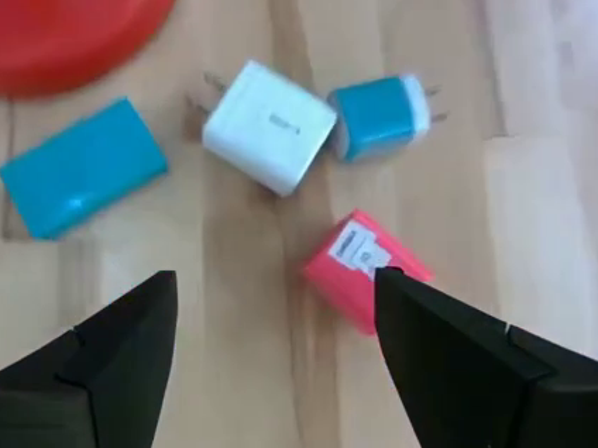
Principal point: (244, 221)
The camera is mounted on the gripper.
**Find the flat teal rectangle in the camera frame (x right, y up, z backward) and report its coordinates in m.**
[-0.068, 0.022, -0.199]

